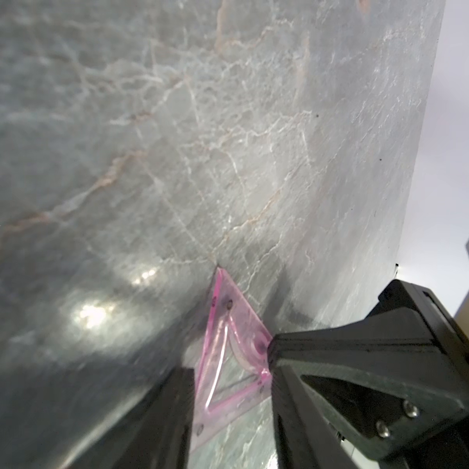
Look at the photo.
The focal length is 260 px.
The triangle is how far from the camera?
11.7 cm
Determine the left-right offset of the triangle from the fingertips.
Right by 0.4 cm
